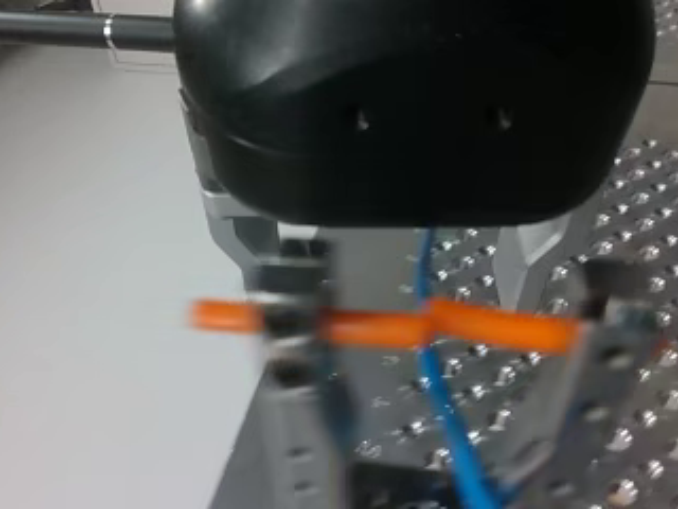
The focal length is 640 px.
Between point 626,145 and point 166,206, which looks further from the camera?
point 166,206

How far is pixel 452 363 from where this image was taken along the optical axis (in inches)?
9.90

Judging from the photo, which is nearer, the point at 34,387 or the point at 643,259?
the point at 643,259

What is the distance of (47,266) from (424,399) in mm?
1281

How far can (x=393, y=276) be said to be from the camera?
0.289 metres

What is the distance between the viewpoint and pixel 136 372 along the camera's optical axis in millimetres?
1132

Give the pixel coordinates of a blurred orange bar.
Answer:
(498, 325)

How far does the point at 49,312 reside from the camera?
4.095ft

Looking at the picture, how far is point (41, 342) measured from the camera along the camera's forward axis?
3.913 feet

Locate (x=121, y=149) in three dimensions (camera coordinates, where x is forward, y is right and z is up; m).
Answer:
(1.659, -0.553, 0.267)

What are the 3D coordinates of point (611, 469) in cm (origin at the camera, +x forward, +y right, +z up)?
(21.4, 9.1, -7.2)

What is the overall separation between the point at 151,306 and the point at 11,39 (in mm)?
709

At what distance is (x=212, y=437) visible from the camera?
1032mm

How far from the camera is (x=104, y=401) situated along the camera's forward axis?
1086 mm

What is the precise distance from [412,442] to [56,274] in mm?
1259

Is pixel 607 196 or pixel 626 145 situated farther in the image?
pixel 626 145

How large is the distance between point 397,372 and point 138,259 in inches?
46.67

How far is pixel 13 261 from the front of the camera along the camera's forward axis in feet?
4.468
